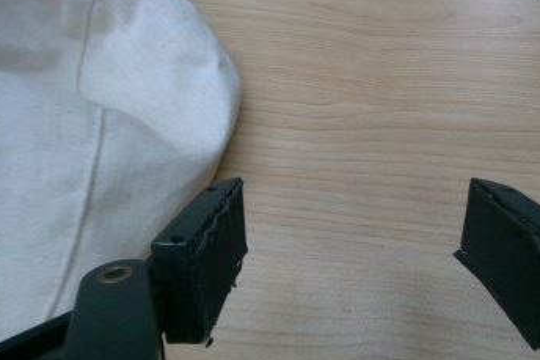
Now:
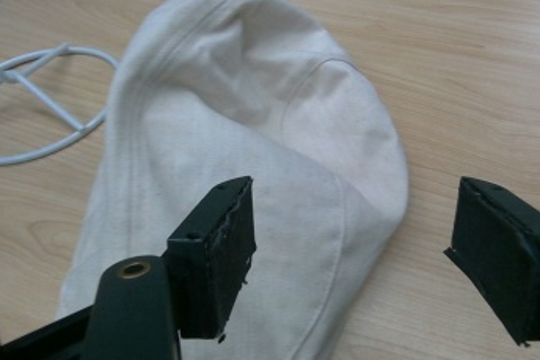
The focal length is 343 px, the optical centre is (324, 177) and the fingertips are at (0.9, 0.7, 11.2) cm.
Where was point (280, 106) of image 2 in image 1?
[75, 47]
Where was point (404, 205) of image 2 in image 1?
[222, 141]
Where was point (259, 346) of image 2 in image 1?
out of view
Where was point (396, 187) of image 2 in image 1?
[215, 121]
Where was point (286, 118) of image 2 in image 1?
[86, 63]
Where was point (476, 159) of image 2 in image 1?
[339, 82]
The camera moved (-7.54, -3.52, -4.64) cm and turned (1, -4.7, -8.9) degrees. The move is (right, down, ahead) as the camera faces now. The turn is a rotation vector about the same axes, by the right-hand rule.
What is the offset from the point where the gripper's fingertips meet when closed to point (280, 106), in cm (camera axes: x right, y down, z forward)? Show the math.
Same point in image 1: (75, 47)
Lens distortion: small
Corrected for the turn = (75, 47) rotated by (-1, 4.7, 8.9) degrees = (138, 28)
Shift in x = 138 - 280 = -142 px
Pixels from centre = 138 - 324 = -186 px
Depth = (focal length * move right - pixels from centre * move ahead) / shift = (343 * (-7.54) - (-186) * (-4.64)) / (-142) = (-2586.22 - 863.04) / (-142) = -3449.26 / (-142) = 24.3 cm
Right of the camera = (x - centre x) * depth / focal length = (280 - 324) * 24.3 / 343 = -3.1 cm
Down from the camera = (y - centre y) * depth / focal length = (106 - 177) * 24.3 / 343 = -5.0 cm
Offset = (right, down, depth) - fingertips = (-3.1, -5.0, 24.3) - (0.9, 0.7, 11.2) = (-4.0, -5.7, 13.1) cm
Between the fingers? no
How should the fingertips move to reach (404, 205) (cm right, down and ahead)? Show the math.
Same point in image 1: (222, 141)
Lens distortion: small
Corrected for the turn = (222, 141) rotated by (-1, 4.7, 8.9) degrees = (258, 135)
Shift in x = 258 - 404 = -146 px
Pixels from centre = 258 - 324 = -66 px
Depth = (focal length * move right - pixels from centre * move ahead) / shift = (343 * (-7.54) - (-66) * (-4.64)) / (-146) = (-2586.22 - 306.24) / (-146) = -2892.46 / (-146) = 19.8 cm
Right of the camera = (x - centre x) * depth / focal length = (404 - 324) * 19.8 / 343 = 4.6 cm
Down from the camera = (y - centre y) * depth / focal length = (205 - 177) * 19.8 / 343 = 1.6 cm
Offset = (right, down, depth) - fingertips = (4.6, 1.6, 19.8) - (0.9, 0.7, 11.2) = (3.7, 0.9, 8.6) cm
Between the fingers? no
